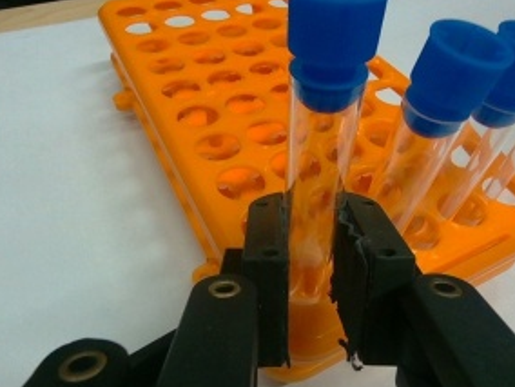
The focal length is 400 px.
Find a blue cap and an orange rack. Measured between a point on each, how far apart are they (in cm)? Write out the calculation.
Blue cap: at (334, 29), depth ≈ 5.3 cm
Orange rack: at (200, 57), depth ≈ 20.8 cm
Offset across the image ≈ 7.6 cm
Depth offset = 20.8 - 5.3 = 15.5 cm
Straight-line distance = √(offset across the image² + depth offset²) = √(7.6² + 15.5²) = 17.3 cm
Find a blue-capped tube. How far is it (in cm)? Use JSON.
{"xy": [465, 59], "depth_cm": 7.0}
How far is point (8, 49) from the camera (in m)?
0.290
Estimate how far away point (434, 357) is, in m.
0.060
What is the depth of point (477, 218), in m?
0.142
